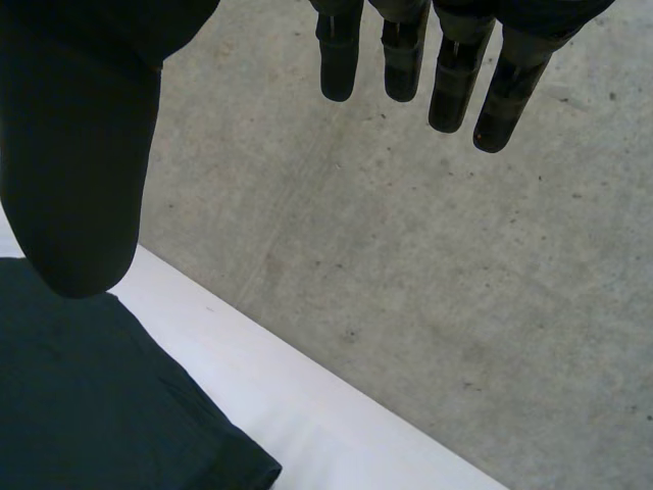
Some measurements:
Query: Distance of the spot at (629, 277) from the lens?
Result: Along the camera's viewing axis, the spot at (629, 277) is 582 mm out.
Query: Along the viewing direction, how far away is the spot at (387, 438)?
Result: The spot at (387, 438) lies at roughly 594 mm from the camera.
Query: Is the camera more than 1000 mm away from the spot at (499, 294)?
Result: nope
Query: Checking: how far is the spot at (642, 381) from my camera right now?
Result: Relative to the camera, the spot at (642, 381) sits at a depth of 581 mm.
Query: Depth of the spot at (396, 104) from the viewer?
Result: Seen from the camera, the spot at (396, 104) lies at a depth of 664 mm.
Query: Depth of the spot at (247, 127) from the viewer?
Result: The estimated depth of the spot at (247, 127) from the camera is 734 mm.
